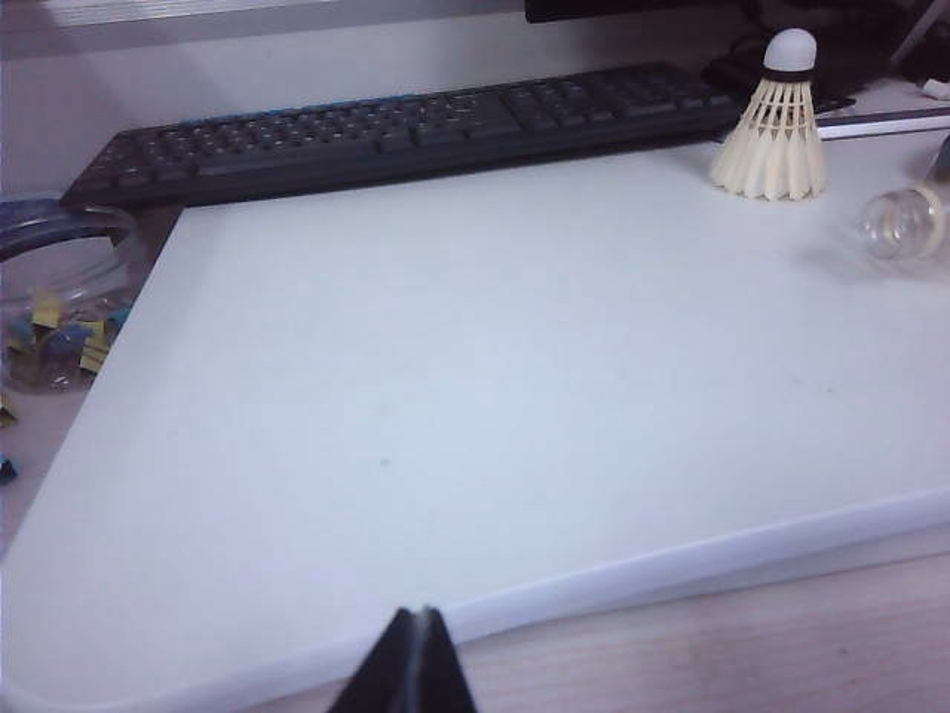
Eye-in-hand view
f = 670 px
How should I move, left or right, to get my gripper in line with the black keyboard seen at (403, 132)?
left
